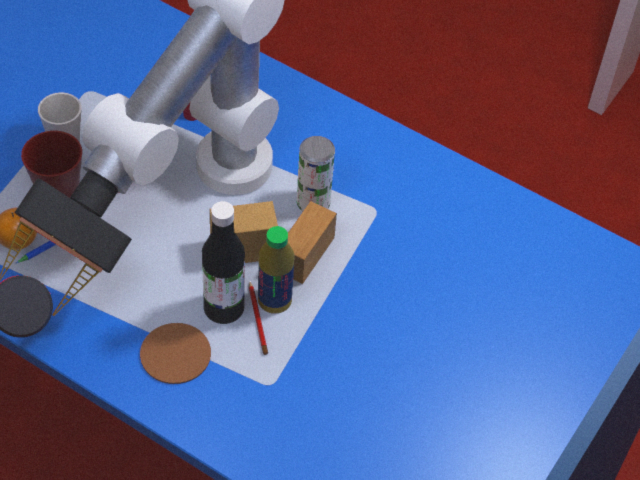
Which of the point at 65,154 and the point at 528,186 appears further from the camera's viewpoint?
the point at 528,186

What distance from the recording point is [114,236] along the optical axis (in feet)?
6.217

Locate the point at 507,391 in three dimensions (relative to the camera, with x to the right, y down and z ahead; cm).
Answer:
(26.8, 21.6, 194.5)

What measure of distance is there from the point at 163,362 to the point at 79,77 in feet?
1.912

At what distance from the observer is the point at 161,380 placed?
192.3 centimetres

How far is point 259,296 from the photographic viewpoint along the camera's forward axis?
199.5 centimetres

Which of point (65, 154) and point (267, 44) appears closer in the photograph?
point (65, 154)

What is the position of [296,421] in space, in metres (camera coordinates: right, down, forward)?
(-0.033, 0.253, 1.899)

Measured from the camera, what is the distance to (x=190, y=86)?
1884 millimetres

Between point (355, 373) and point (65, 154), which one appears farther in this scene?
point (65, 154)

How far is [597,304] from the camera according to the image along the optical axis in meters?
2.044

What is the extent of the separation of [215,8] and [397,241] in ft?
1.568

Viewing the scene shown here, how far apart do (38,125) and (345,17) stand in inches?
56.12

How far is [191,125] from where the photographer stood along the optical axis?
222.0 centimetres

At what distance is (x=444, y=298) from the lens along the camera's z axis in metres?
2.037

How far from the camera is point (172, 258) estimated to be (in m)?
2.057

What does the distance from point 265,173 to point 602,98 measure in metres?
1.391
